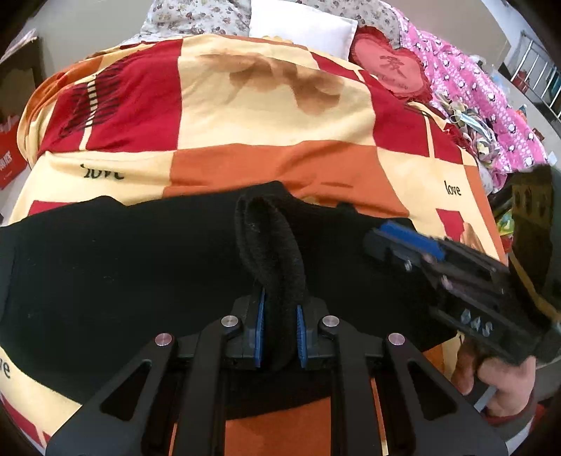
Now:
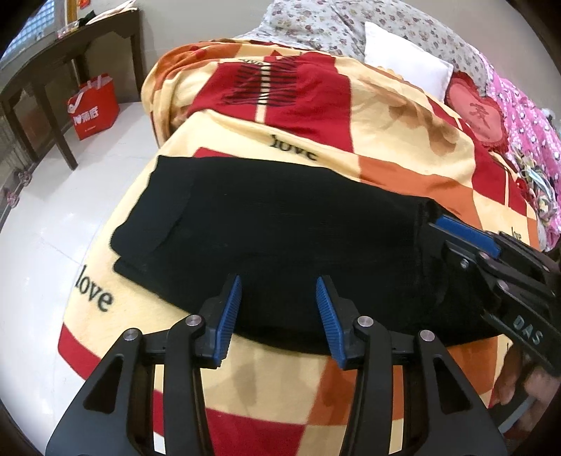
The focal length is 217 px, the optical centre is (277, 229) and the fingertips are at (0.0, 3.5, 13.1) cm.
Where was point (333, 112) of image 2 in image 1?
[160, 106]
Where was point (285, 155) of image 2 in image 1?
[94, 184]
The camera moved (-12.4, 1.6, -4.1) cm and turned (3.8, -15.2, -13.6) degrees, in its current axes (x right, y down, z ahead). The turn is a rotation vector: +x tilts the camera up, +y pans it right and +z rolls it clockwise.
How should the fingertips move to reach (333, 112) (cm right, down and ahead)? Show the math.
Match in image 1: (160, 106)
Lens distortion: too large to triangulate
Depth by eye ≈ 26.8 cm
Right of the camera ≈ 7.9 cm
Down from the camera ≈ -16.6 cm
Offset = (right, down, depth) − fingertips = (7.9, -16.6, 26.8) − (0.0, 3.5, 13.1) = (7.9, -20.1, 13.7) cm
Between the fingers? no
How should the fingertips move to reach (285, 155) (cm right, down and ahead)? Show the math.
Match in image 1: (94, 184)
Lens distortion: too large to triangulate
Depth by eye ≈ 23.0 cm
Right of the camera ≈ 0.9 cm
Down from the camera ≈ -8.1 cm
Offset = (right, down, depth) − fingertips = (0.9, -8.1, 23.0) − (0.0, 3.5, 13.1) = (0.9, -11.6, 9.9) cm
Between the fingers? no
